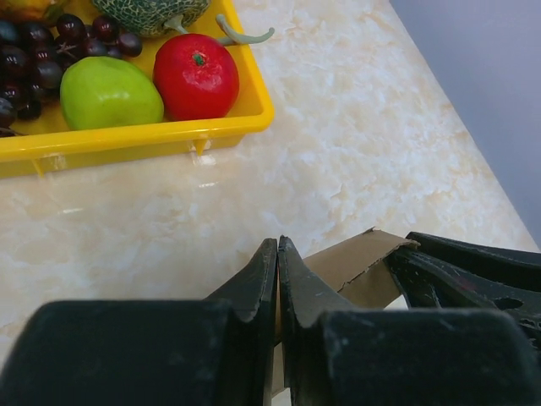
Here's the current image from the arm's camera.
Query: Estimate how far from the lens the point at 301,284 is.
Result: Approximately 9 centimeters.
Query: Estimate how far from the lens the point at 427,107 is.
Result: Approximately 49 centimeters.
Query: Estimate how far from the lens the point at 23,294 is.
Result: Approximately 23 centimeters.
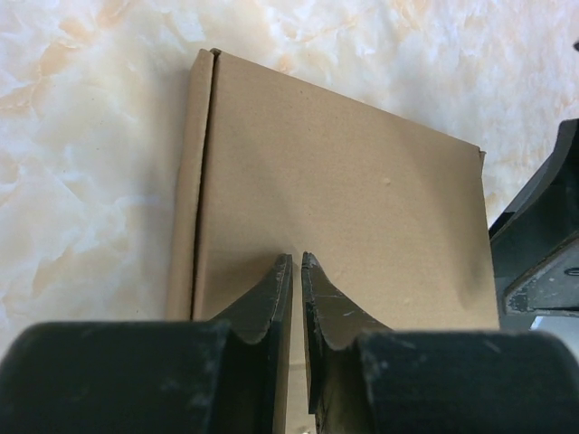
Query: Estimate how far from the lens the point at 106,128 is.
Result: Approximately 15 centimeters.
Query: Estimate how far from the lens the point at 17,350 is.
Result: Approximately 3 centimeters.
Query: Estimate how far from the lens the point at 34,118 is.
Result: Approximately 14 centimeters.
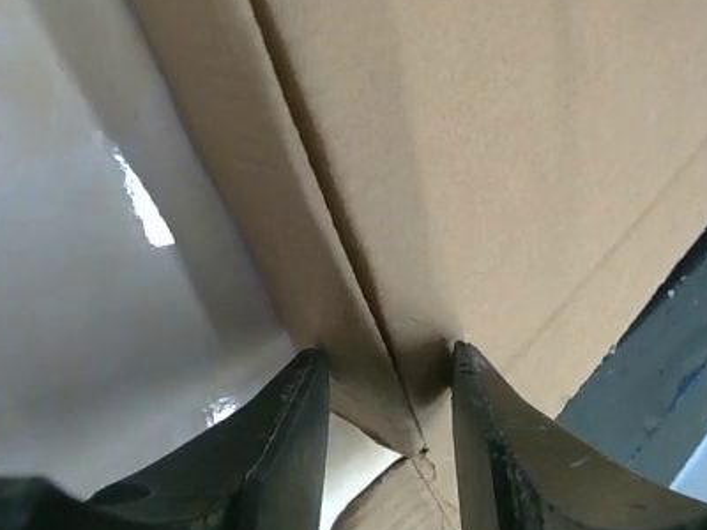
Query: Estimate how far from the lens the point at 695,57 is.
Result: Approximately 20 centimeters.
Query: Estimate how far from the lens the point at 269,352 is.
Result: Approximately 15 centimeters.
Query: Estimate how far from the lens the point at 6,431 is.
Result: Approximately 12 centimeters.
